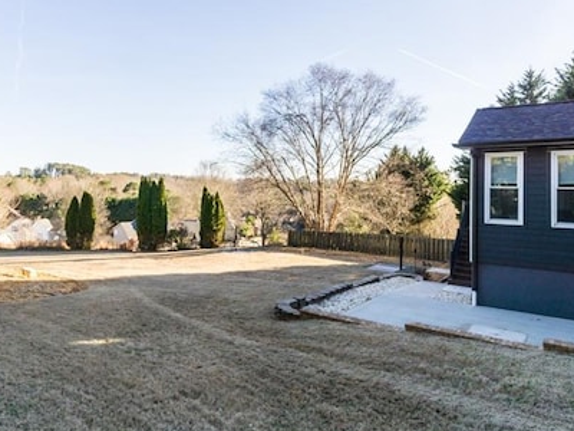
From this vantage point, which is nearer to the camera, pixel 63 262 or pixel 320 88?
pixel 63 262

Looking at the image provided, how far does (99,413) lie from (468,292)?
349 inches

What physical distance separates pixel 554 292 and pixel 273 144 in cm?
1553

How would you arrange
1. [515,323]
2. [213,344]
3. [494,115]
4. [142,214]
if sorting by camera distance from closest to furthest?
[213,344] < [515,323] < [494,115] < [142,214]

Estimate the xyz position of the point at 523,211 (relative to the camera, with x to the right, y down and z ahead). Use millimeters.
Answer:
(4684, -99, 8291)

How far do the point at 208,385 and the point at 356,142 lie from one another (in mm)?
18261

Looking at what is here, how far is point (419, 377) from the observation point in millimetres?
4576

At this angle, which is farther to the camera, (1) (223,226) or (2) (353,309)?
(1) (223,226)

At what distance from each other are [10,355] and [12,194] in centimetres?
1648

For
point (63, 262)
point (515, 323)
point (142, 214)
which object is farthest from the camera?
point (142, 214)

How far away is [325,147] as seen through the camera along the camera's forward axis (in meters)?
21.0

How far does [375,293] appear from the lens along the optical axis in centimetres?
944

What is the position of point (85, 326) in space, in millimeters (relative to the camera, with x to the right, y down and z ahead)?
(-3263, 1777, 6150)

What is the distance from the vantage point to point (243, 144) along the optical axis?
71.3 feet

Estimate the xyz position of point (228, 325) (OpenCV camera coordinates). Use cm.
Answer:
(-99, 179, 649)

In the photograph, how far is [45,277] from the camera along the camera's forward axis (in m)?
10.5

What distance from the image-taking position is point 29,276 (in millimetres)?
10328

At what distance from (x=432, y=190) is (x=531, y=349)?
16.0 m

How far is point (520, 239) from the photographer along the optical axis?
329 inches

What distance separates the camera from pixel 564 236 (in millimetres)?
7871

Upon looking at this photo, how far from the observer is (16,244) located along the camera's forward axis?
2009 cm

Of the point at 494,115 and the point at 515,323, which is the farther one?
the point at 494,115

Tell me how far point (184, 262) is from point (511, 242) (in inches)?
436
